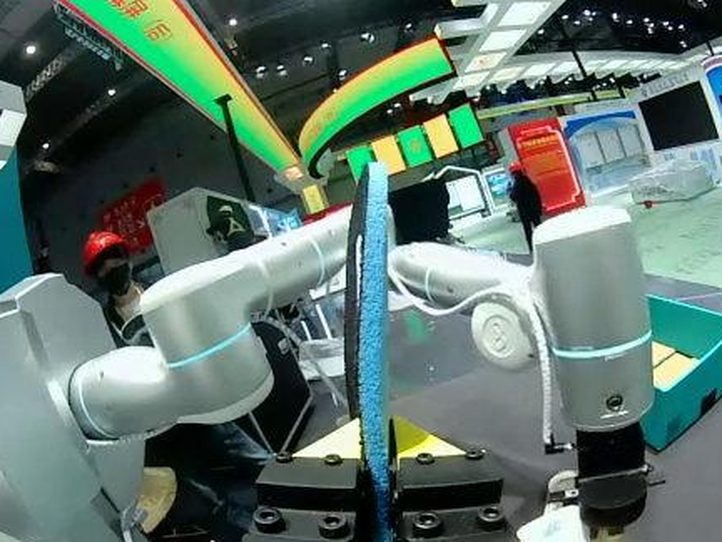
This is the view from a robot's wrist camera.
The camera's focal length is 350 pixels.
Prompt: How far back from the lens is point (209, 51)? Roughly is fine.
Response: It's 480 cm away.

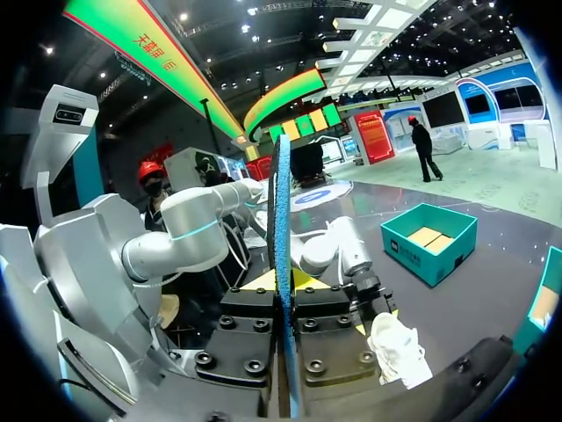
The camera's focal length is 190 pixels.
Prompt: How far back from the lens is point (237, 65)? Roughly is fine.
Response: It's 530 cm away.

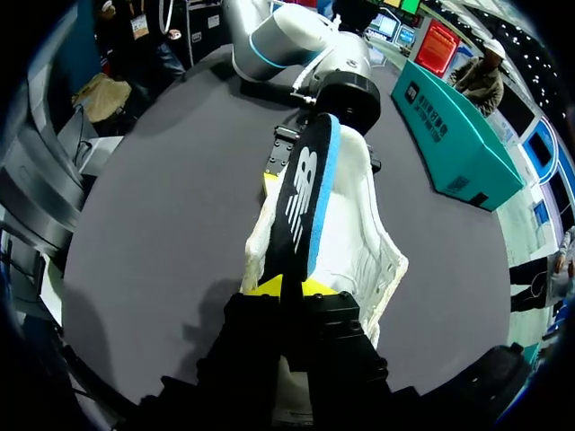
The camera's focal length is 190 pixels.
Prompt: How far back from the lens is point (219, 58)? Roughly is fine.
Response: It's 45 cm away.

